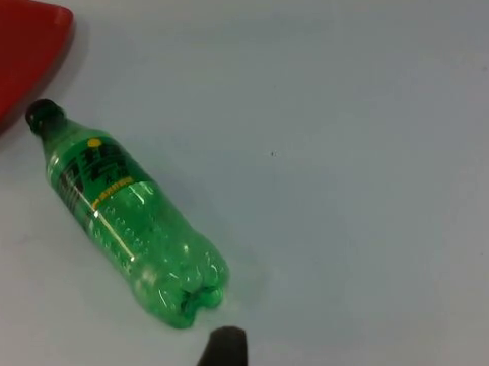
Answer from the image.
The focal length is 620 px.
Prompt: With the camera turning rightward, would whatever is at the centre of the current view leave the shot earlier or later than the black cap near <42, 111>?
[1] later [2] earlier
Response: [1]

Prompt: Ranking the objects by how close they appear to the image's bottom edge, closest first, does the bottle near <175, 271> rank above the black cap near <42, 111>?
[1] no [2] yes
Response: [2]

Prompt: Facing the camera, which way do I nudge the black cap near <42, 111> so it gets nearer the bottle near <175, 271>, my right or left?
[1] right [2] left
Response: [2]

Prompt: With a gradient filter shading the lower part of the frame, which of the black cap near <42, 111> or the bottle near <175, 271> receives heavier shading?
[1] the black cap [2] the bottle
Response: [2]

